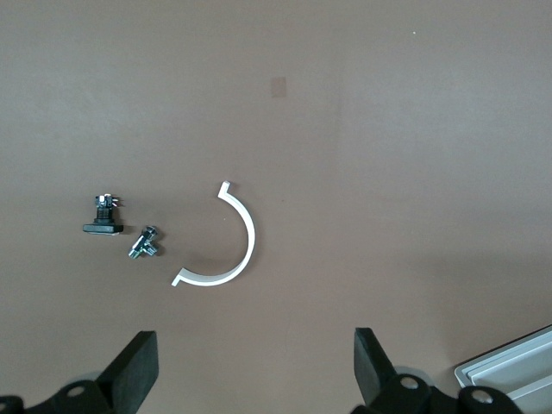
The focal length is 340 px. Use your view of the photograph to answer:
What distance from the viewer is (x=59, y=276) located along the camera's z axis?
0.572m

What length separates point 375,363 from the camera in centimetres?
11.8

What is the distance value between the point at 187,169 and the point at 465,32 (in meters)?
0.467

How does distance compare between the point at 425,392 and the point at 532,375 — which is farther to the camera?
the point at 532,375

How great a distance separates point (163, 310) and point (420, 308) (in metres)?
0.443

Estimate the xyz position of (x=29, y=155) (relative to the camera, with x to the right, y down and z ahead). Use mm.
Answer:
(-402, -89, 535)

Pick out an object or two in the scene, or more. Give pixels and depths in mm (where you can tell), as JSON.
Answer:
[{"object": "white half ring", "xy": [251, 238]}, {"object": "black knob", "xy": [103, 217], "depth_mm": 532}]

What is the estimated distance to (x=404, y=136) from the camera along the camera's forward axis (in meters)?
0.517

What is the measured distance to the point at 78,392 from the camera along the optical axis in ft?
0.335

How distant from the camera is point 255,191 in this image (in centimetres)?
53.8

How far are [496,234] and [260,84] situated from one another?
0.448 metres

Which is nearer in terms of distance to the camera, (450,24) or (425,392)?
(425,392)

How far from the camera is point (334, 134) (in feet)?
1.703

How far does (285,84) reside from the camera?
507 millimetres

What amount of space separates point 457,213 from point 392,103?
206mm

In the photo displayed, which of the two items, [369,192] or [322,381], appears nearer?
[369,192]

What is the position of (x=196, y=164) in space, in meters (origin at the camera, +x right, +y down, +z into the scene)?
(-0.131, -0.074, 0.532)

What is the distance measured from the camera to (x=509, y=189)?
528 millimetres
